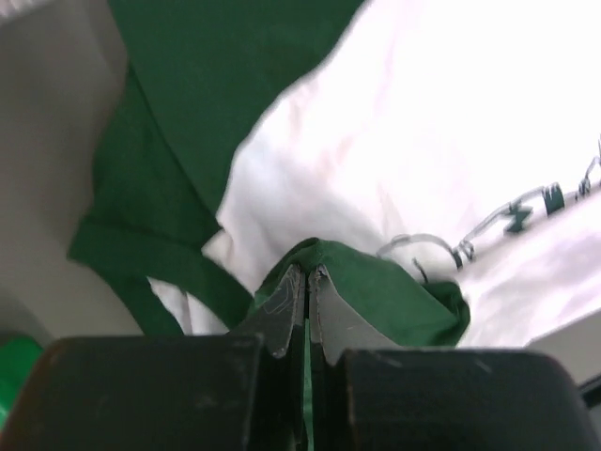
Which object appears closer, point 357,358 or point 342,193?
point 357,358

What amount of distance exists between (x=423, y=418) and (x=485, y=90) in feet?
0.80

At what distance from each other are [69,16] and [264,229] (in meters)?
0.15

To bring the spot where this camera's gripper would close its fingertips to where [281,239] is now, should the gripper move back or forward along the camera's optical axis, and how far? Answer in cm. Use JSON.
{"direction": "forward", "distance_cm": 8.7}

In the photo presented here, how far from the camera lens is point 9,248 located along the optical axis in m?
0.21

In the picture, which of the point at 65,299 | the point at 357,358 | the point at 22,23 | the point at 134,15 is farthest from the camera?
the point at 65,299

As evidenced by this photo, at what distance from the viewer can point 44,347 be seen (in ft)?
0.77

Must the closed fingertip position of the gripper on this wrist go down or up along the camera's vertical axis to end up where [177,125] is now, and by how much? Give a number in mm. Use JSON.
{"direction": "up", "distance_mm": 68}

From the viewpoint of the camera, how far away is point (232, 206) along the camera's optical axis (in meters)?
0.20

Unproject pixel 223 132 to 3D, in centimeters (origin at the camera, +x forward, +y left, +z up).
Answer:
(18.9, 4.3, 4.9)

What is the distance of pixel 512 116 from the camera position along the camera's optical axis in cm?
23.8

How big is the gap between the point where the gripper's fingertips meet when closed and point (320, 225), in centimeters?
9.1

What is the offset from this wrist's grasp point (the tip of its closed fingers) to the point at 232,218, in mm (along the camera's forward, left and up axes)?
(58, 42, 23)

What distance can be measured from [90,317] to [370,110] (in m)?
0.22

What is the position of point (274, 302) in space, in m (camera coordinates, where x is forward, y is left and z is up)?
(0.102, 0.008, -0.021)

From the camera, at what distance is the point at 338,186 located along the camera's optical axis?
23.1 cm

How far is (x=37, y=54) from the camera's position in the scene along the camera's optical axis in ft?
0.59

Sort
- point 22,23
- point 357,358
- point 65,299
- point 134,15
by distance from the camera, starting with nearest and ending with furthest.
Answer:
point 357,358, point 134,15, point 22,23, point 65,299

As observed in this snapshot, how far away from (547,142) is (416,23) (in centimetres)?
13.0

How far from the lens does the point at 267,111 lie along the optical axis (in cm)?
19.6

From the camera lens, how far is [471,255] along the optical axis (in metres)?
0.27

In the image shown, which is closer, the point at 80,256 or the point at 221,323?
the point at 80,256

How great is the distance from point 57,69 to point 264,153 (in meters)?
0.11

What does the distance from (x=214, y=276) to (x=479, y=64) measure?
0.21 meters

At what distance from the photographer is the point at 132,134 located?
18.2 cm

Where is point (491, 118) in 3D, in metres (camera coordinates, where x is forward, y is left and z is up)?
(0.235, -0.120, 0.069)
